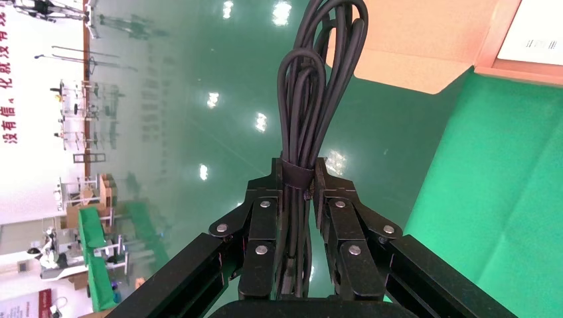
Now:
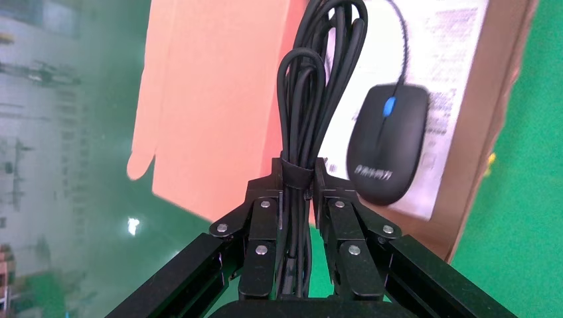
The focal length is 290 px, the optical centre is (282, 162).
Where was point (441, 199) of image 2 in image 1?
out of view
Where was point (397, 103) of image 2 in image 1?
out of view
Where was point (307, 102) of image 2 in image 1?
moved
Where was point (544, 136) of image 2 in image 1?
out of view
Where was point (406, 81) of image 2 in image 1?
out of view
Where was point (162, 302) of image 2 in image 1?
on the gripper
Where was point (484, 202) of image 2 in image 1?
out of view
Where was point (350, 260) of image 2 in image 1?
on the gripper
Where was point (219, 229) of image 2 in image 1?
on the gripper
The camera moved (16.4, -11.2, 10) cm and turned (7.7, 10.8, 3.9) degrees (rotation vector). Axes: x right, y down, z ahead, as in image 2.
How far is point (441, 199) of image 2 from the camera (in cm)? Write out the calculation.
Same point in image 1: out of view, so can't triangulate
Depth by eye ≈ 23.8 cm
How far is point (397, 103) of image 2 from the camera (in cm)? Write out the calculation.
Same point in image 1: out of view, so can't triangulate
Depth by eye ≈ 25.0 cm
